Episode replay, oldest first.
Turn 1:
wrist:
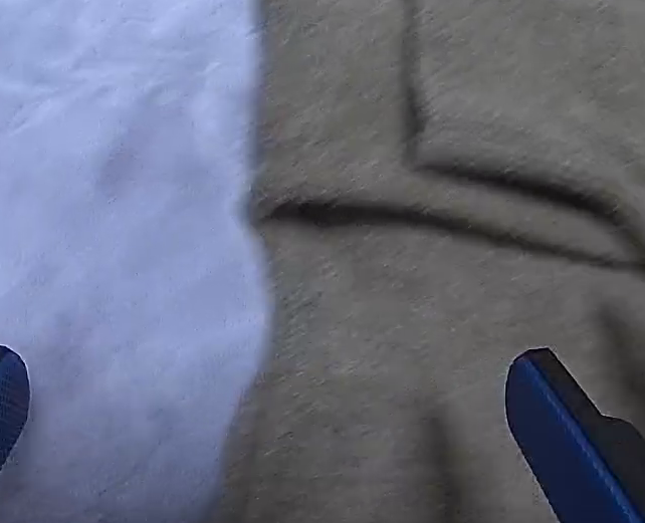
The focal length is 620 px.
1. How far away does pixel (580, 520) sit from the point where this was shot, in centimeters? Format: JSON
{"answer_cm": 8.7}
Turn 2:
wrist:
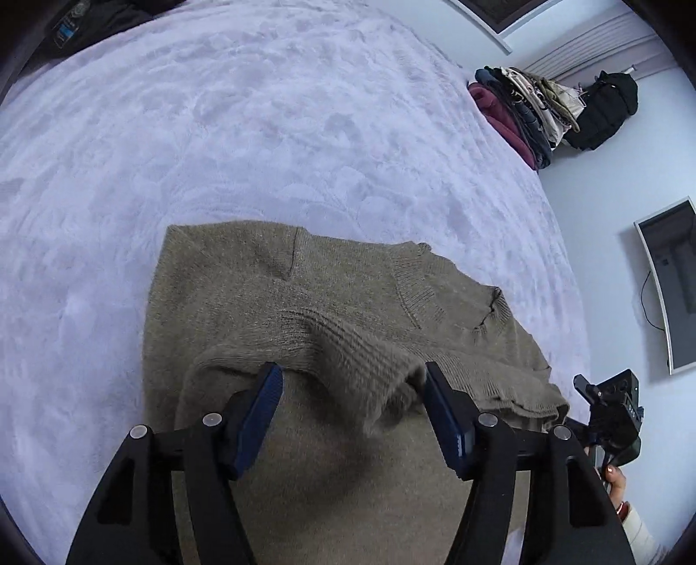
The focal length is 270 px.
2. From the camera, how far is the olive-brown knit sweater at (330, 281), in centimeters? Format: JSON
{"answer_cm": 17.9}
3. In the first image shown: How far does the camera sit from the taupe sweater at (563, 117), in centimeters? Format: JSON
{"answer_cm": 17.6}
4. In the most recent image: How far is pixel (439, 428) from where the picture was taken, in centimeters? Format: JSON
{"answer_cm": 8.0}
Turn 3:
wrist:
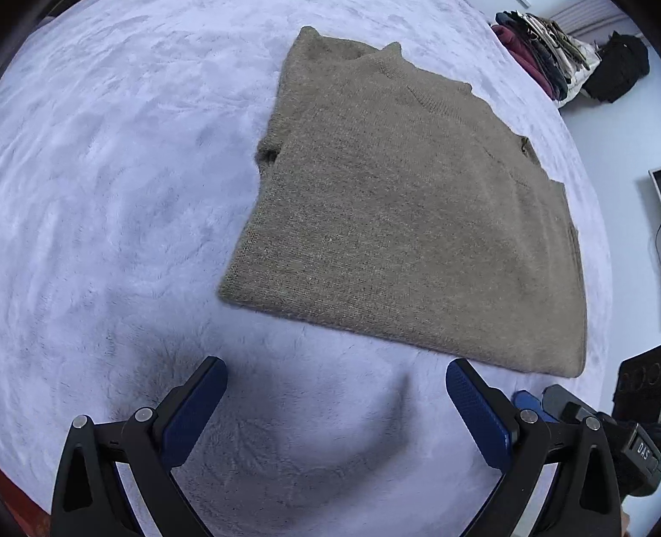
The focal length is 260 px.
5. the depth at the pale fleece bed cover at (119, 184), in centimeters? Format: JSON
{"answer_cm": 10.7}
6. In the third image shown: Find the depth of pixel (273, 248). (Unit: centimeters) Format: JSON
{"answer_cm": 12.1}
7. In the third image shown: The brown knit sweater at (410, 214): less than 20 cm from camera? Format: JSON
{"answer": true}
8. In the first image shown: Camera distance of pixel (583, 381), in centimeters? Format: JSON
{"answer_cm": 16.0}
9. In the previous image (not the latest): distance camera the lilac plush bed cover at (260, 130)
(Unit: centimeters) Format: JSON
{"answer_cm": 19.2}
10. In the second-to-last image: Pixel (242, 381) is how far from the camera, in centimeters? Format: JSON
{"answer_cm": 12.8}
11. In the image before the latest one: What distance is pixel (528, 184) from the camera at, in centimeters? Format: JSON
{"answer_cm": 52.5}
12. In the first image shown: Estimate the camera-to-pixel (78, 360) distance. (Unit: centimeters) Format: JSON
{"answer_cm": 13.8}
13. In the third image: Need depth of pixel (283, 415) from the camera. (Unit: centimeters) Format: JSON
{"answer_cm": 11.2}
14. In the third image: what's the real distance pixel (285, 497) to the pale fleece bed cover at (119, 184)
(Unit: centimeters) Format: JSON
{"answer_cm": 19.5}
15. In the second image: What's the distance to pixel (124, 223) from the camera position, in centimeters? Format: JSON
{"answer_cm": 12.5}
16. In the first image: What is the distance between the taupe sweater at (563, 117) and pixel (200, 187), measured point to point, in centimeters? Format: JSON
{"answer_cm": 11.0}
